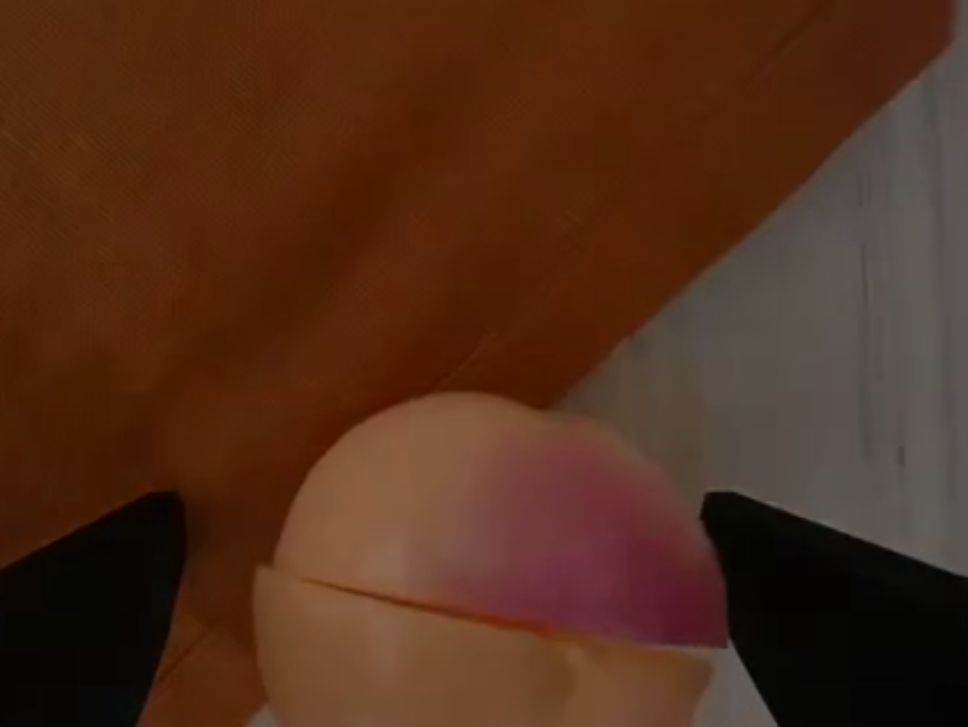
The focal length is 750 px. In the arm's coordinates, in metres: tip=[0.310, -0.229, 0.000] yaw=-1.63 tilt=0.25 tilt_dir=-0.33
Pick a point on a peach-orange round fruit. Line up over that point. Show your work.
Peach-orange round fruit: pixel (488, 603)
Where the gripper would land: (446, 537)
Gap right in the image ≈ -0.001 m
Gap up in the image ≈ 0.003 m
Image right, in the arm's axes = (cos(yaw), sin(yaw)) = (cos(-1.63), sin(-1.63)) = (-0.059, -0.998)
Image up, in the arm's axes = (-sin(yaw), cos(yaw)) = (0.998, -0.059)
Move = gap right × image right + gap up × image up = -0.001 × (-0.059, -0.998) + 0.003 × (0.998, -0.059) = (0.003, 0.001) m
Target = tip + move = (0.310, -0.229) + (0.003, 0.001) = (0.313, -0.228) m
Distance to move = √(0.003² + 0.001²) = 0.003 m
Lined up to begin with (within 0.02 m)? 0.003 < 0.02, so yes
